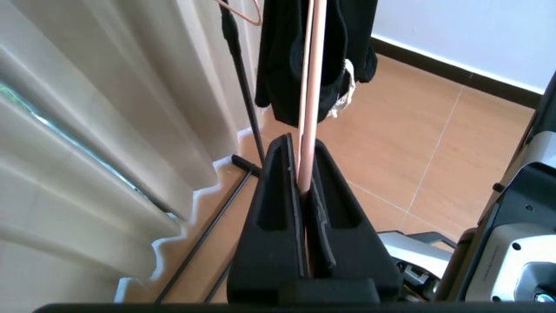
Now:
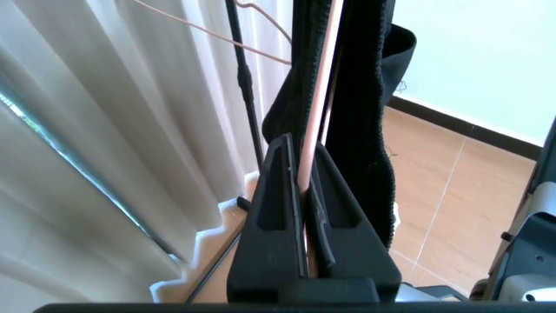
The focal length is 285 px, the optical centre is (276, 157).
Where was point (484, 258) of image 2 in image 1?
[474, 205]
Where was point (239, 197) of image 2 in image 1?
[233, 155]
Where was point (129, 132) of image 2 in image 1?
[113, 93]
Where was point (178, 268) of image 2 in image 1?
[178, 226]
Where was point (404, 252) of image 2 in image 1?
[396, 202]
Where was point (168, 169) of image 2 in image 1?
[158, 131]
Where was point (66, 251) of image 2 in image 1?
[64, 216]
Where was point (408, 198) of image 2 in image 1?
[403, 150]
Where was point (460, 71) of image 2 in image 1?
[462, 15]
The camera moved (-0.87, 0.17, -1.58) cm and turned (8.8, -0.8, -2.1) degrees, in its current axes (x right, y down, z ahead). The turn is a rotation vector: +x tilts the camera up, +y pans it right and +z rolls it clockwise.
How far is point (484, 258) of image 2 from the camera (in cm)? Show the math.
Same point in image 1: (474, 205)
Lens distortion: small
Corrected for the turn = (474, 205) rotated by (-8.8, 0.8, 2.1) degrees = (486, 260)
Disparity in x = 486 - 484 = 2 px, too small to triangulate
Depth ≈ 115.1 cm
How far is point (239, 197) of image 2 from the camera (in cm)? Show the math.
Same point in image 1: (233, 155)
Lens distortion: small
Corrected for the turn = (233, 155) rotated by (-8.8, 0.8, 2.1) degrees = (236, 197)
Disparity in x = 236 - 239 = -3 px, too small to triangulate
Depth ≈ 138.2 cm
